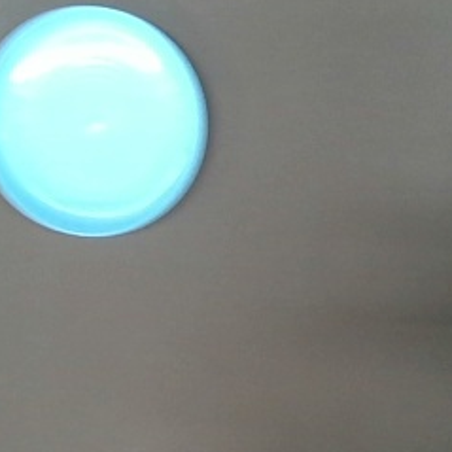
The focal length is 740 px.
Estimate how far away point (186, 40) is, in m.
0.597
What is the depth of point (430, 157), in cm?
60.8
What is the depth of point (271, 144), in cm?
61.1
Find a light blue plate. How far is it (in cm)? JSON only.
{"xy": [89, 103], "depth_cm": 60.2}
